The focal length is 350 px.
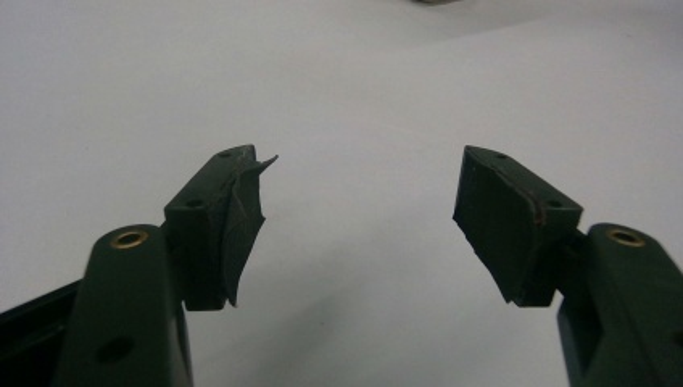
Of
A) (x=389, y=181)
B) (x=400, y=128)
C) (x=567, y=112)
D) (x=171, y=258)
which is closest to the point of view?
(x=171, y=258)

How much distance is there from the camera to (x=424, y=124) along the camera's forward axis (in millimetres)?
204

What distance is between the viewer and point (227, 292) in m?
0.081

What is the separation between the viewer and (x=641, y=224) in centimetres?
17.7

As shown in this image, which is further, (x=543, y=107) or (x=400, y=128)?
(x=543, y=107)

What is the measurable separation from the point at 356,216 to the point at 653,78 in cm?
27.6

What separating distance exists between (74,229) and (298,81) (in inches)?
5.46

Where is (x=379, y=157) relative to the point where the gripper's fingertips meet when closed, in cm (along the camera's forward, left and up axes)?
(7.6, -1.5, 1.5)

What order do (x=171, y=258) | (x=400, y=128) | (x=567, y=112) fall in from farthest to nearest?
1. (x=567, y=112)
2. (x=400, y=128)
3. (x=171, y=258)

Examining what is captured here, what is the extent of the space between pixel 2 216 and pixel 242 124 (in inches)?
4.20

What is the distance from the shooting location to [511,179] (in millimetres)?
88

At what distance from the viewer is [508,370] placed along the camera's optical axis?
12.7 cm

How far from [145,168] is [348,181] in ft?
0.314

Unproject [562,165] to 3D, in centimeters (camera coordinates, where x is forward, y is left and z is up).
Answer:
(19.7, -12.5, 1.6)

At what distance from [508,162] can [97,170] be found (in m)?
0.170

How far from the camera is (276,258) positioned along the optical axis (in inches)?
5.65

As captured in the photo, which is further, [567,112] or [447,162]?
[567,112]

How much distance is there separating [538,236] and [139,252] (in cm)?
8.4

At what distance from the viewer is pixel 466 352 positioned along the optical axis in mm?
129

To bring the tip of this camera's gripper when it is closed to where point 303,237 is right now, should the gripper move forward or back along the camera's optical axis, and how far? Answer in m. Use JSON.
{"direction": "forward", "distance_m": 0.043}

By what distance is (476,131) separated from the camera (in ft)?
0.676

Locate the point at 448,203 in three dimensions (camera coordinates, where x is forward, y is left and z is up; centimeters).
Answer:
(17.1, -5.2, -0.5)

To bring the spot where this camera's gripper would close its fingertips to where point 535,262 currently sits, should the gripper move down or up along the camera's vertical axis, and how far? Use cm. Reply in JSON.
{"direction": "down", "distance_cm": 2.0}

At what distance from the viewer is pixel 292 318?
0.130 metres

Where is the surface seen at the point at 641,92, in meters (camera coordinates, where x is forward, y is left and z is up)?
(0.254, -0.219, 0.074)

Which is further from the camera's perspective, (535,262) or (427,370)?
(427,370)

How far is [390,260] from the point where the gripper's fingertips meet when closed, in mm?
55
